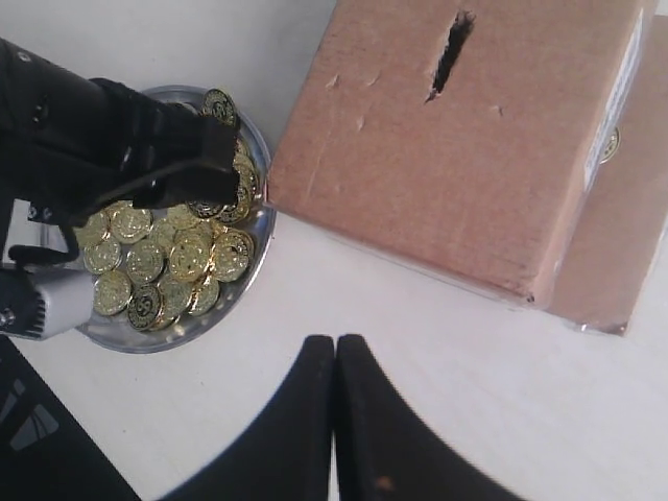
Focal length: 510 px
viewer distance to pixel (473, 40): 0.237 m.
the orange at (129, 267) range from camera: Not in view.
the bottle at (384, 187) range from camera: Not in the image.
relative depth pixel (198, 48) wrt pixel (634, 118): 0.123 m.
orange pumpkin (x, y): Not visible.
